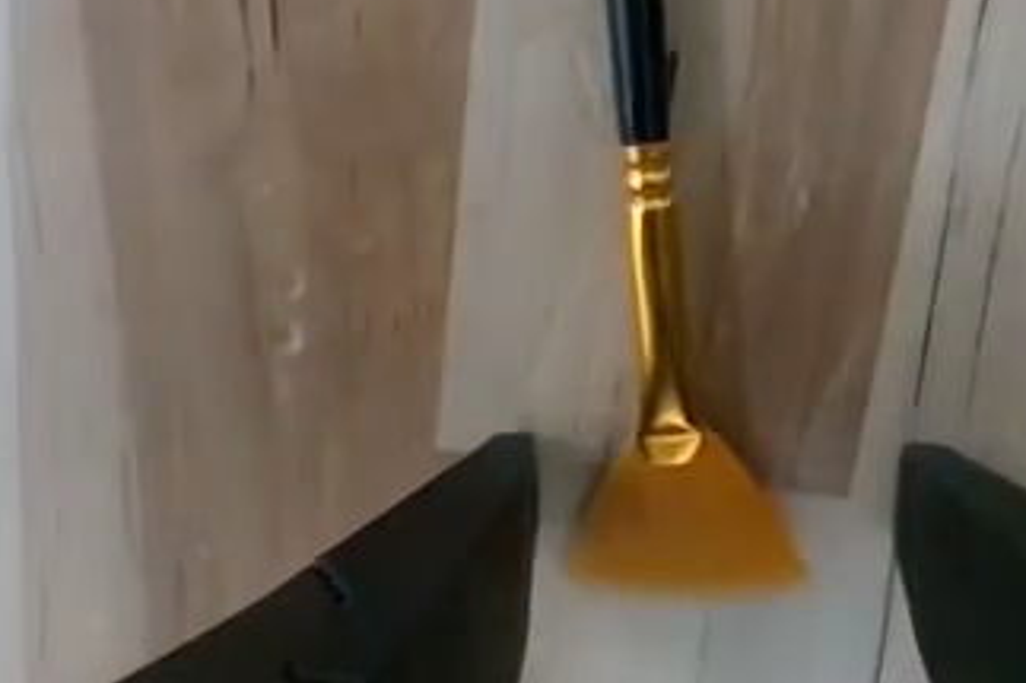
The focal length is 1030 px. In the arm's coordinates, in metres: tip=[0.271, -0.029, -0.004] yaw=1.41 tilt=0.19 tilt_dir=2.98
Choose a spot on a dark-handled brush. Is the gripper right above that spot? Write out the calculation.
Dark-handled brush: at (636, 128)
Spot straight below the gripper: (721, 509)
Gap right in the picture: about -0.009 m
Gap up in the picture: about 0.040 m
Picture right, in the arm's axes = (cos(yaw), sin(yaw)) = (cos(1.41), sin(1.41)) = (0.160, 0.987)
Picture up, in the arm's axes = (-sin(yaw), cos(yaw)) = (-0.987, 0.160)
Move = gap right * picture right + gap up * picture up = -0.009 * (0.160, 0.987) + 0.040 * (-0.987, 0.160) = (-0.041, -0.002) m
Target = tip + move = (0.271, -0.029) + (-0.041, -0.002) = (0.230, -0.031) m
Distance to move = sqrt((-0.041)^2 + (-0.002)^2) = 0.041 m
Lined up (within 0.02 m)? 0.041 >= 0.02, so no
